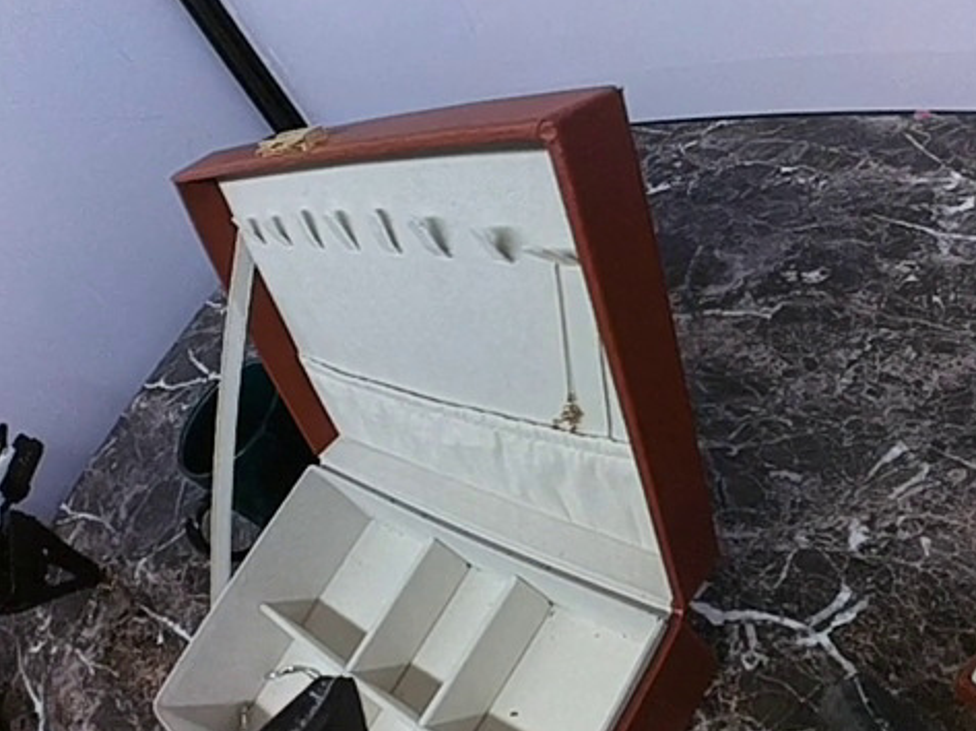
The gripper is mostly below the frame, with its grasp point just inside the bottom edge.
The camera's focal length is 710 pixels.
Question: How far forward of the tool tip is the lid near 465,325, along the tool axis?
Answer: 16.0cm

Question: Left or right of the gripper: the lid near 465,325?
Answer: left

